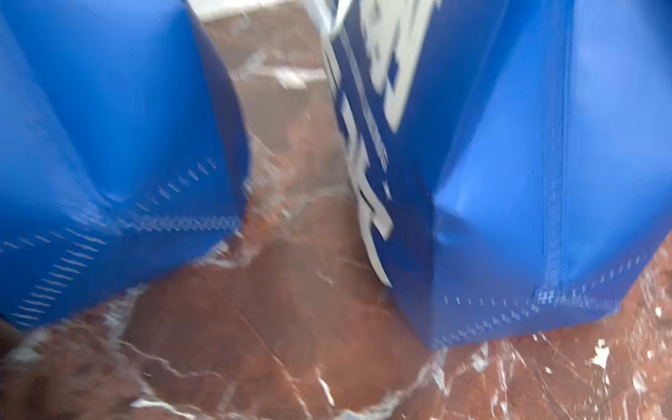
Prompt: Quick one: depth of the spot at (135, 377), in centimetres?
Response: 22.8 cm

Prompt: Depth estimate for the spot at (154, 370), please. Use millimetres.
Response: 229 mm

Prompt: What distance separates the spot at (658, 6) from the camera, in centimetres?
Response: 11.3 cm

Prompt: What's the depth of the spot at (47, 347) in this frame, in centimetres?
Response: 24.2 cm

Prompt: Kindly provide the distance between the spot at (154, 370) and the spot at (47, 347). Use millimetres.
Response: 52 mm

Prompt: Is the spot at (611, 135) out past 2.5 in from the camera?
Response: yes

